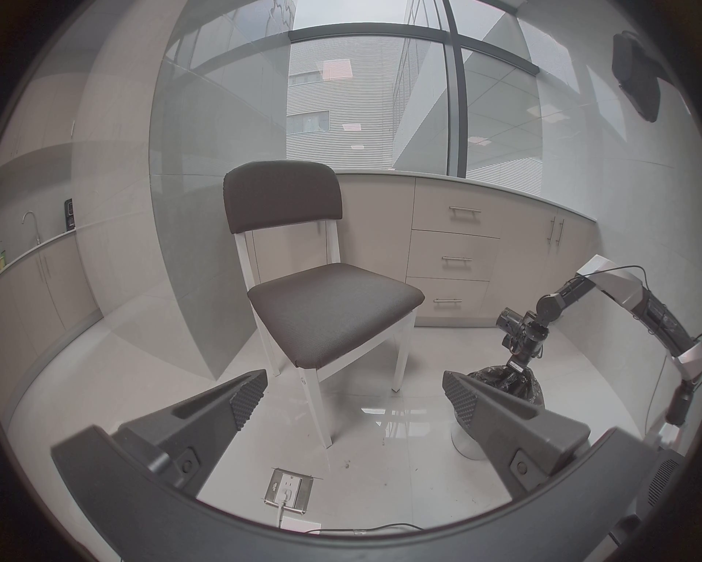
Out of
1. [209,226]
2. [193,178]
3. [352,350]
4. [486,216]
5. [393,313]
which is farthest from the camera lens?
[486,216]

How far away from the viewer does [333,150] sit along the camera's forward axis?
44.68 inches

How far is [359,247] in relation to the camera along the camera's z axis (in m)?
0.844

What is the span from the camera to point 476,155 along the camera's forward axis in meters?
0.973

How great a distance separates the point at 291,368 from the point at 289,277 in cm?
45.5

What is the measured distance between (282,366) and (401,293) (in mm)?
641

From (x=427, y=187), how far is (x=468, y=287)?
20.84 inches

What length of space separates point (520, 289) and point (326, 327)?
43.23 inches

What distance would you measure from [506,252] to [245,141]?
4.564 feet

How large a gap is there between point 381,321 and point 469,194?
71.2 centimetres

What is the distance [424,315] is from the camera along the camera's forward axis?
0.961m

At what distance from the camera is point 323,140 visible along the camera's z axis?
1114 millimetres

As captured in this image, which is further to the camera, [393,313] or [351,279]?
[351,279]

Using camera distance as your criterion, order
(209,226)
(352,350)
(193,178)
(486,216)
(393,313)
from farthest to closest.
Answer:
(486,216) → (209,226) → (193,178) → (393,313) → (352,350)

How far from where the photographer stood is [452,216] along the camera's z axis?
2.421 feet

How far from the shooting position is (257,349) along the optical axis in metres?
0.870

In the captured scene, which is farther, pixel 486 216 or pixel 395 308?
pixel 486 216

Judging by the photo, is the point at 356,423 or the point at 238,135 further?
the point at 238,135

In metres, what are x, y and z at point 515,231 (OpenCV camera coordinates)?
(0.796, -0.242, 0.715)

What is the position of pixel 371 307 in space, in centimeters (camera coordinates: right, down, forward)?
(4.7, 5.6, 41.6)

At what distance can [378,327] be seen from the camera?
1.224 feet

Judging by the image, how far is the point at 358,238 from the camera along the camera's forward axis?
82.7cm

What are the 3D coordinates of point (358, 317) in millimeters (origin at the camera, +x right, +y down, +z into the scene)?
(16, 73, 378)
